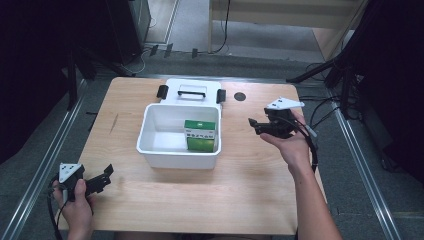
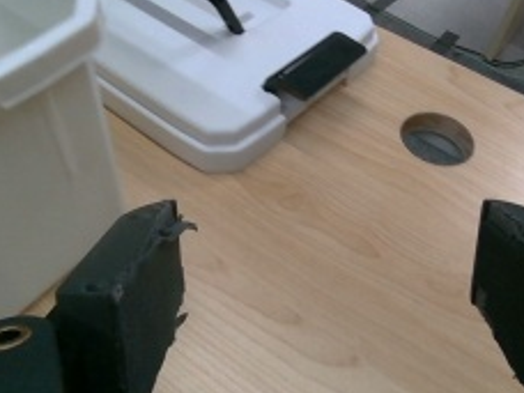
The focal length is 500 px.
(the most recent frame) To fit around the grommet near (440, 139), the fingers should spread 47 millimeters.
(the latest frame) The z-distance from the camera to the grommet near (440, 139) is 329 millimeters.
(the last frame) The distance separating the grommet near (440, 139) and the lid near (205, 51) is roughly 162 millimeters.
